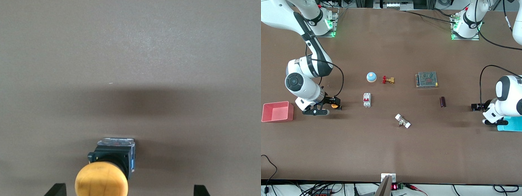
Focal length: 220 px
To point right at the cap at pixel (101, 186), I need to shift 2cm left and 1cm up.
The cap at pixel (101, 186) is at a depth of 15cm.
